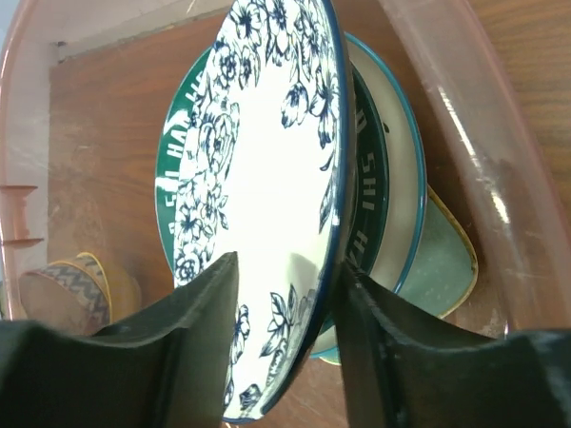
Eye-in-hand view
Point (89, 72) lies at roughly 54.3 cm from the camera.
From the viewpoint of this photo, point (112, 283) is 41.7 cm away.
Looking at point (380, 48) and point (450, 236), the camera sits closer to point (450, 236).
